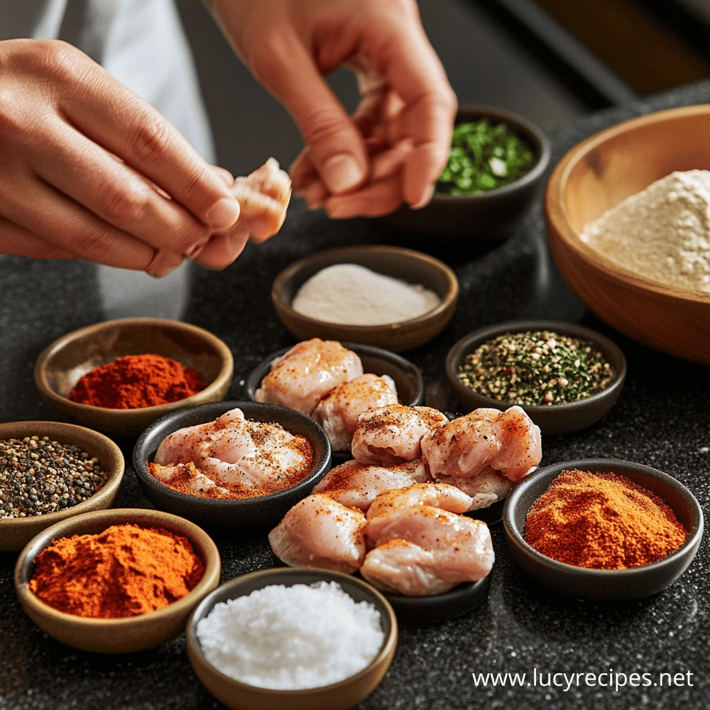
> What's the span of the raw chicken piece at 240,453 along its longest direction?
0.076 m
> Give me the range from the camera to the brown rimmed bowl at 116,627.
0.605 m
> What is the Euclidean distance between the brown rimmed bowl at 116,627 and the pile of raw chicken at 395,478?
0.161 m
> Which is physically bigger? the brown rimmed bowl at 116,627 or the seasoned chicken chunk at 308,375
the brown rimmed bowl
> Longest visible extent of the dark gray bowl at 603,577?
0.088 m
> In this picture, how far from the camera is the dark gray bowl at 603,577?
0.627 m
